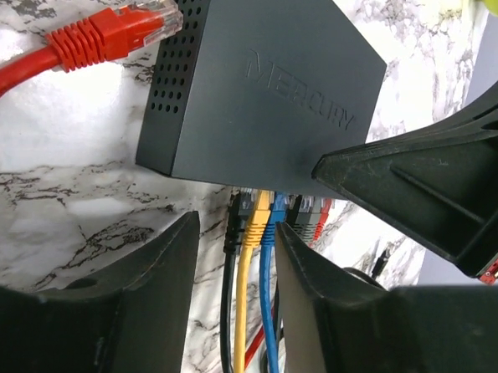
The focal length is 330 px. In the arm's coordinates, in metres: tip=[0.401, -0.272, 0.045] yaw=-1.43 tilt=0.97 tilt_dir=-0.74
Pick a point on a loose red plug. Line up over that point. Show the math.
Loose red plug: at (114, 29)
Going straight down, the gripper lands at: (199, 214)
Offset right in the picture ~ -0.043 m
Offset up in the picture ~ 0.080 m
Picture right, in the arm's axes = (cos(yaw), sin(yaw)) = (cos(-1.43), sin(-1.43)) = (0.140, -0.990)
Picture up, in the arm's axes = (-sin(yaw), cos(yaw)) = (0.990, 0.140)
Move = offset right * picture right + offset up * picture up = -0.043 * (0.140, -0.990) + 0.080 * (0.990, 0.140) = (0.073, 0.054) m
Goal = tip + move = (0.401, -0.272) + (0.073, 0.054) = (0.474, -0.218) m
Distance to move = sqrt(0.073**2 + 0.054**2) = 0.091 m
Lined up before moving (within 0.02 m)? 0.091 >= 0.02, so no
